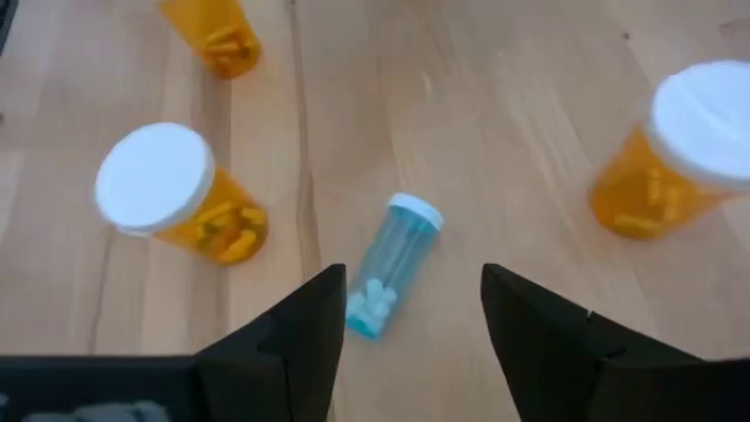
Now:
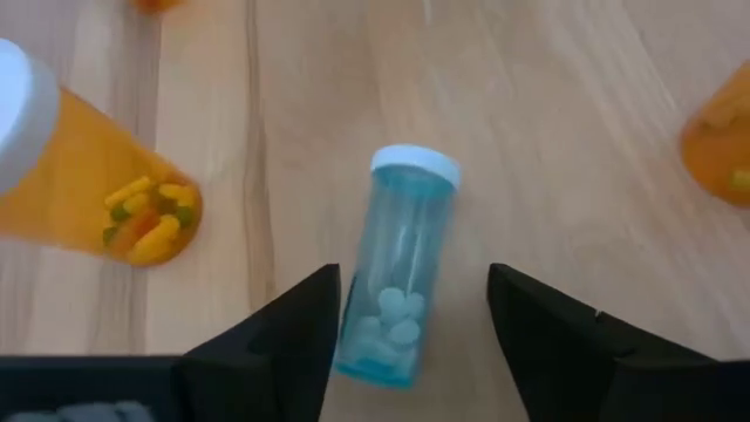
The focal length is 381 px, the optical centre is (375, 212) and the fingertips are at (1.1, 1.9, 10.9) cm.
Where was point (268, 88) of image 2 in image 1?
[315, 141]
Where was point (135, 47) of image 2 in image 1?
[210, 105]
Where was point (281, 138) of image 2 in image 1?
[324, 178]
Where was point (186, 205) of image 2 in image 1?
[260, 223]
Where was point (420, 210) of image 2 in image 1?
[412, 237]
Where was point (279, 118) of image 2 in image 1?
[323, 164]
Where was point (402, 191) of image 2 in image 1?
[404, 223]
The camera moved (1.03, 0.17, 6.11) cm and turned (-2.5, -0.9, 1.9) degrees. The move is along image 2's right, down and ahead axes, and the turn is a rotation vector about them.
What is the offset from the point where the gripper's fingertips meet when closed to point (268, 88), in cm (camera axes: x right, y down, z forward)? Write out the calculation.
Same point in image 1: (315, 141)
Lens distortion: small
Corrected for the turn = (315, 141) rotated by (2.5, 0.9, -1.9) degrees = (318, 126)
Disparity in x = 318 - 268 = 50 px
Pixels from centre = 318 - 375 = -57 px
Depth = (focal length · move right - pixels from centre · move ahead) / disparity = (381 · 1.03 - (-57) · 6.11) / 50 = (392.43 - (-348.27)) / 50 = 740.7 / 50 = 14.8 cm
Right of the camera = (x - centre x) · depth / focal length = (268 - 375) · 14.8 / 381 = -4.2 cm
Down from the camera = (y - centre y) · depth / focal length = (88 - 212) · 14.8 / 381 = -4.8 cm
From the fingertips = (right, down, depth) - fingertips = (-4.2, -4.8, 14.8) - (1.1, 1.9, 10.9) = (-5.3, -6.7, 3.9) cm
Would the fingertips close on that exact spot? no
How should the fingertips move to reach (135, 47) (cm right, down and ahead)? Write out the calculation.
Same point in image 1: (210, 105)
Lens distortion: small
Corrected for the turn = (210, 105) rotated by (2.5, 0.9, -1.9) degrees = (211, 93)
Disparity in x = 211 - 135 = 76 px
Pixels from centre = 211 - 375 = -164 px
Depth = (focal length · move right - pixels from centre · move ahead) / disparity = (381 · 1.03 - (-164) · 6.11) / 76 = (392.43 - (-1002.04)) / 76 = 1394.47 / 76 = 18.3 cm
Right of the camera ≈ -11.7 cm
Down from the camera ≈ -8.1 cm
From the fingertips = (right, down, depth) - fingertips = (-11.7, -8.1, 18.3) - (1.1, 1.9, 10.9) = (-12.8, -10.0, 7.4) cm
Would the fingertips close on that exact spot? no
